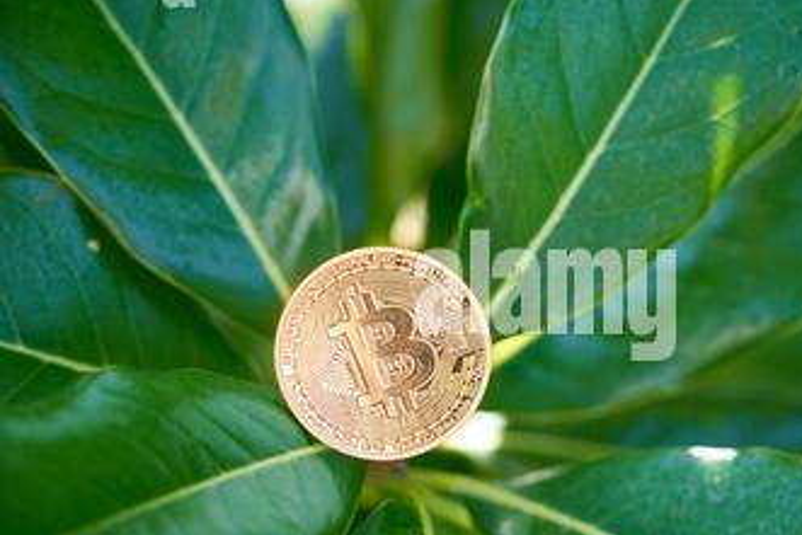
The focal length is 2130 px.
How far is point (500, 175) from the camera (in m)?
0.398
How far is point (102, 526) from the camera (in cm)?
34.5
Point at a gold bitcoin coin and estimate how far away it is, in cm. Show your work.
Location: (381, 354)
Opposite edges: (277, 364), (488, 342)
Size in the image = sqrt((488 - 277)^2 + (364 - 342)^2) = 212 px
Real size ≈ 4.0 cm
Depth = focal length * real size / size in the image = 2130 * 4.0 / 212 = 40.2 cm
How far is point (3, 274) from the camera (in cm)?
40.0
